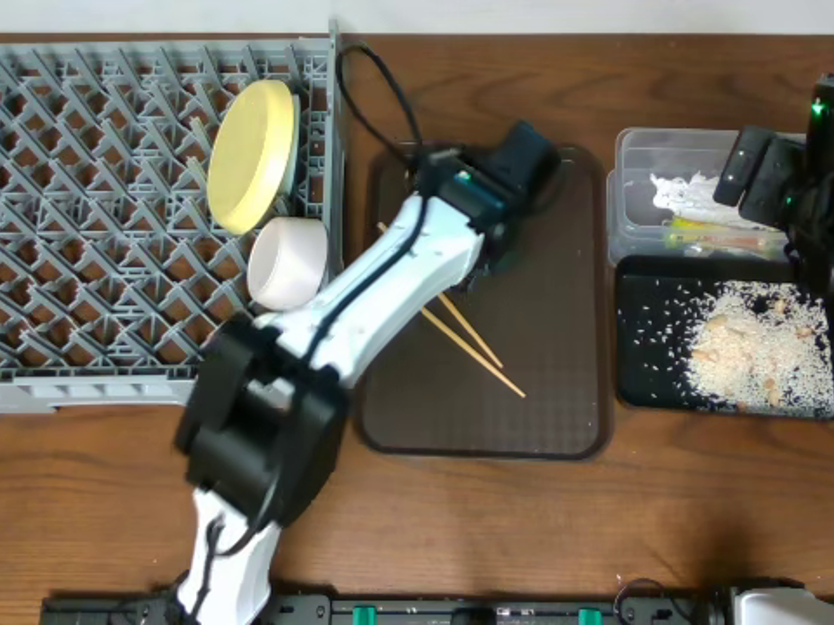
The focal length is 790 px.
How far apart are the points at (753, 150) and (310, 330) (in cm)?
39.3
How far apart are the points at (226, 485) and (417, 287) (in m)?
0.182
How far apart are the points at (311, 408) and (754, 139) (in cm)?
42.1
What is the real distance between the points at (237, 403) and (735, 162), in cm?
43.8
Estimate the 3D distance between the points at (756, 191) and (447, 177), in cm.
24.9
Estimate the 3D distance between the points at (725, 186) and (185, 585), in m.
0.556
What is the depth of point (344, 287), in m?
0.525
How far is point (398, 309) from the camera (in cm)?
53.5
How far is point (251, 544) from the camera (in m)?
0.559
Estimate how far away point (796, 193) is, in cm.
58.2
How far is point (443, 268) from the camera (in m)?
0.570
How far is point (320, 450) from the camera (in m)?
0.483
